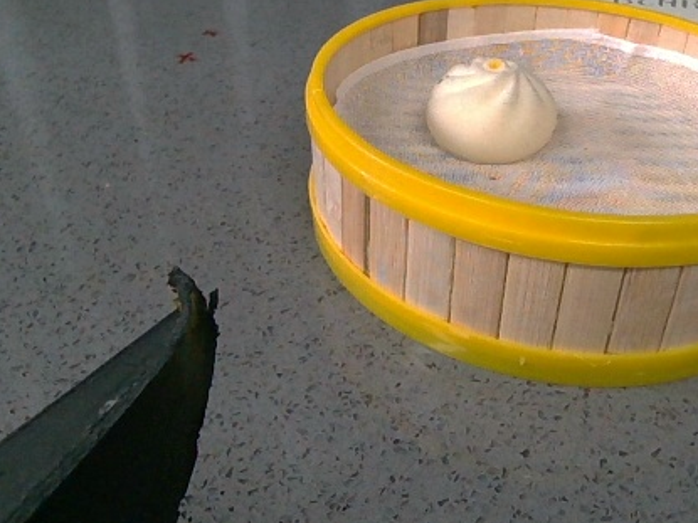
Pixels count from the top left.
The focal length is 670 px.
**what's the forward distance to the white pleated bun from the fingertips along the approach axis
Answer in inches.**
7.0 inches

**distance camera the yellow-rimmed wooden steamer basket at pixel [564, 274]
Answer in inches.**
8.0 inches

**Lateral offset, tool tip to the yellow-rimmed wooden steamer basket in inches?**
right by 1.3 inches

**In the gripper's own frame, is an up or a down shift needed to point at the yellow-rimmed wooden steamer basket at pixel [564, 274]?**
down

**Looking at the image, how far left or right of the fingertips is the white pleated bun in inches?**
right by 0.7 inches

